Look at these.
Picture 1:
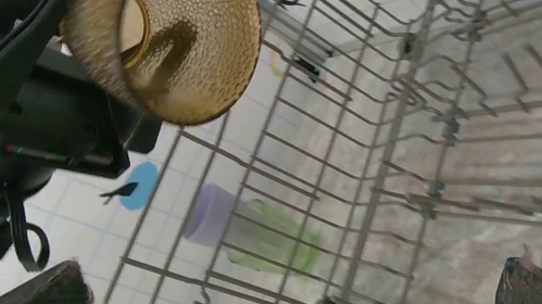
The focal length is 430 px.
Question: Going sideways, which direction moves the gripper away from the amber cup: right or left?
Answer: Right.

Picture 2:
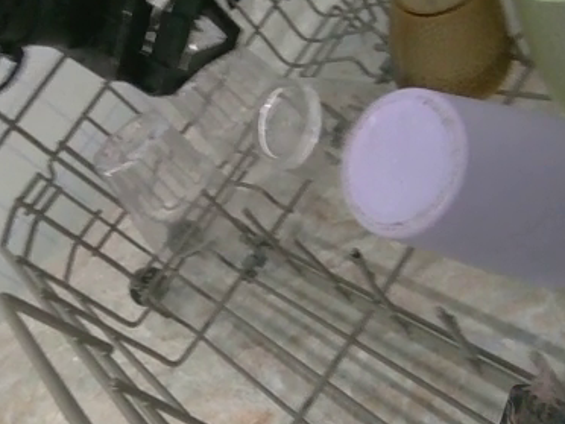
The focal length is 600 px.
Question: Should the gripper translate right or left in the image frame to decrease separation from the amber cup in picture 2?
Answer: Right.

